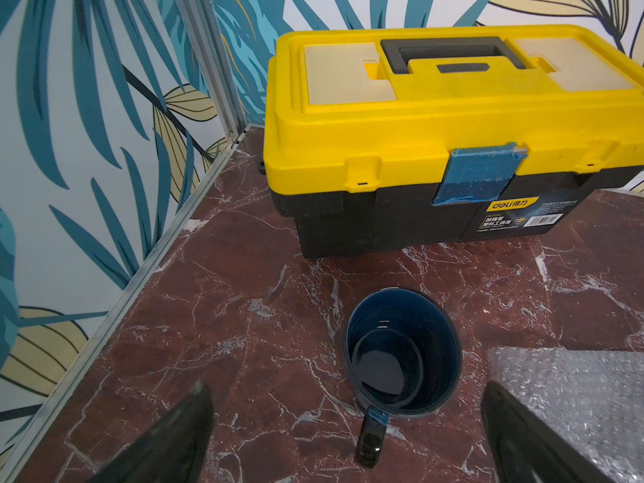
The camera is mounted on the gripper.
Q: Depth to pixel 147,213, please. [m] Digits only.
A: 0.399
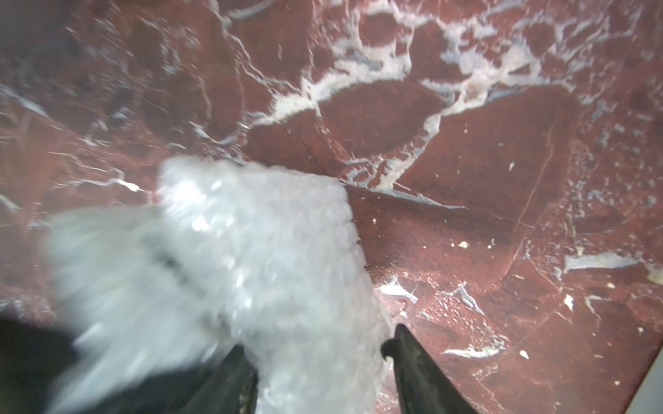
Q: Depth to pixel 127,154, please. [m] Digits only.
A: 0.199
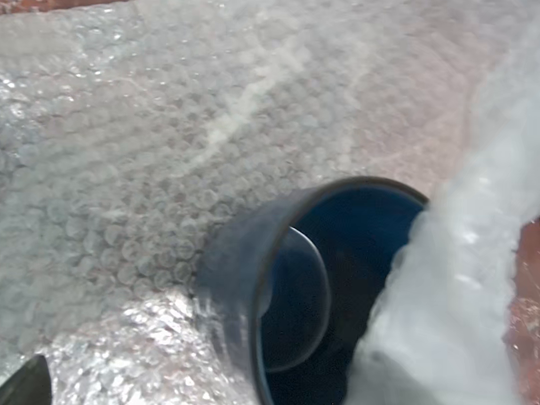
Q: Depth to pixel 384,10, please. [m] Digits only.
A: 0.260
